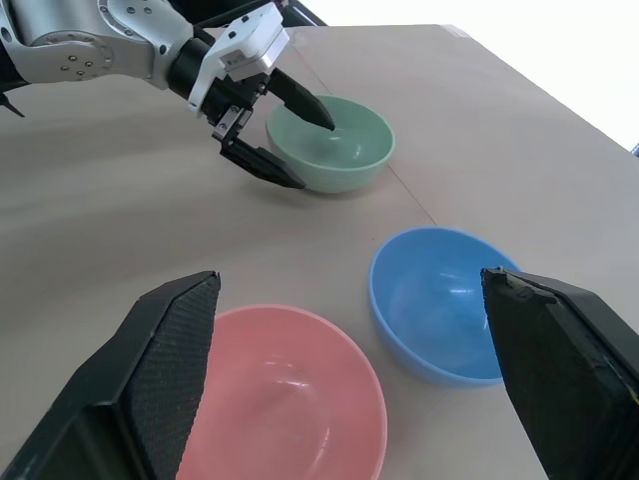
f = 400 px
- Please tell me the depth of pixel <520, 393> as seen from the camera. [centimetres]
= 8.1
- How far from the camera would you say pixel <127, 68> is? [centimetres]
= 29.5
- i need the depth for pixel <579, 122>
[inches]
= 24.1
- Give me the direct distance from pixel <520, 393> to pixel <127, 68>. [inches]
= 12.8
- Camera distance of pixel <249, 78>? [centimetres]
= 30.0
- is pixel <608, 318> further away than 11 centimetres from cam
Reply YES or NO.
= NO
